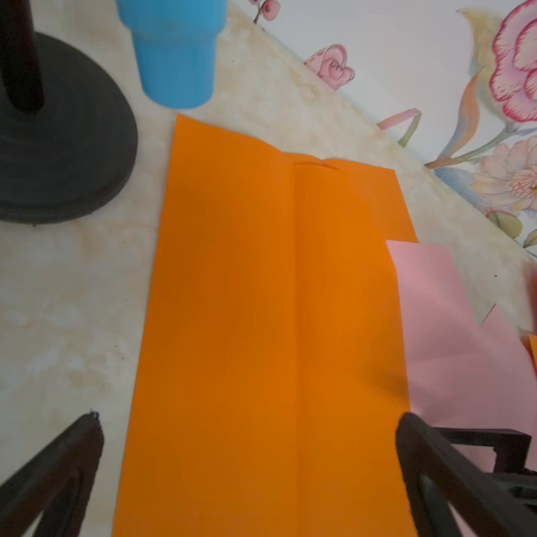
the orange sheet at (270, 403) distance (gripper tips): 9.3 cm
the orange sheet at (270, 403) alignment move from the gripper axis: right 1.2 cm and down 6.6 cm
